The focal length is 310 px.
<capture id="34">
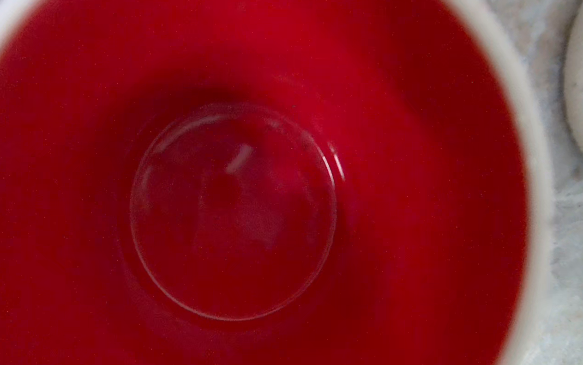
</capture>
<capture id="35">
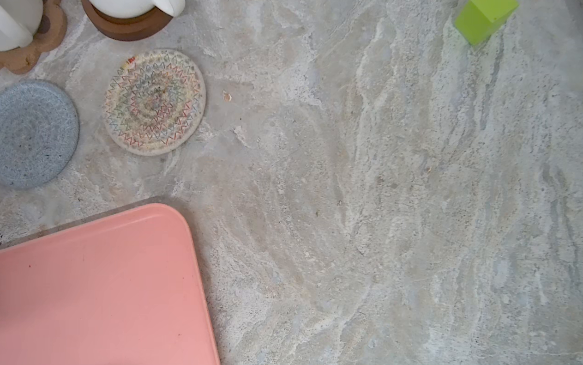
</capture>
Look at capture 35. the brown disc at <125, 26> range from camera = 32.3 centimeters
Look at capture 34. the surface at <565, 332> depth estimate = 16.2 centimeters
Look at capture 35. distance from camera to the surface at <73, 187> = 28.7 centimeters
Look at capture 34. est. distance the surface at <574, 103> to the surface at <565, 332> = 10.2 centimeters
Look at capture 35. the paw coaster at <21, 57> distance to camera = 31.6 centimeters
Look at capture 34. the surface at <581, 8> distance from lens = 13.9 centimeters
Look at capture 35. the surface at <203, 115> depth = 31.1 centimeters
